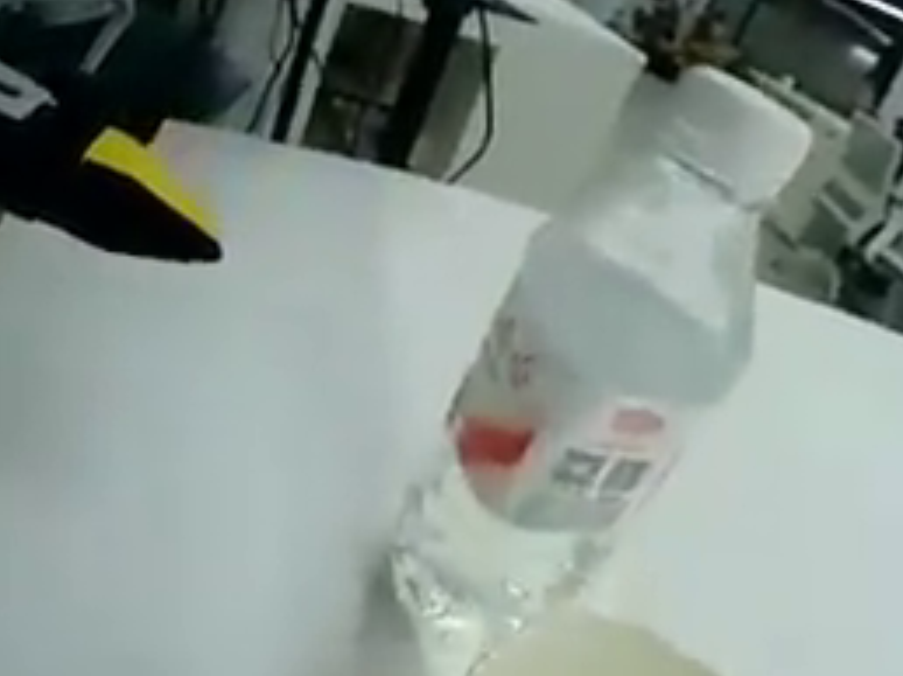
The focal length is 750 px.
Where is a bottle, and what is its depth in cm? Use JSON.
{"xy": [617, 341], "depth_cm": 15.7}
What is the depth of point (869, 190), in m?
2.708
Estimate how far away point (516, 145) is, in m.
1.820
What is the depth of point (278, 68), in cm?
159.1
